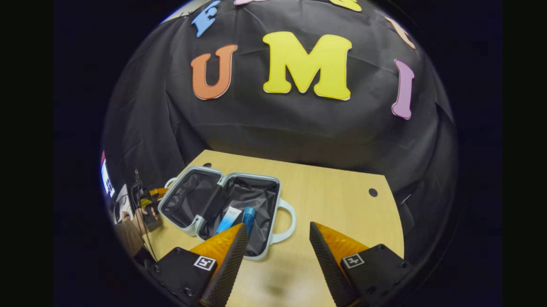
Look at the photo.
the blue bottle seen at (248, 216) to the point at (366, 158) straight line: 60.6 cm.
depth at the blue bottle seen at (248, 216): 43.5 cm.
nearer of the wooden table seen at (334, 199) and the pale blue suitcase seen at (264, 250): The pale blue suitcase.
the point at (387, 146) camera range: 55.0 cm.
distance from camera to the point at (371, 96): 45.8 cm.
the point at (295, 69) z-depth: 51.9 cm.
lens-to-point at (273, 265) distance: 31.3 cm.
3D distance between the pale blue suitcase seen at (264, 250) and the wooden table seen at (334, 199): 35.3 cm.
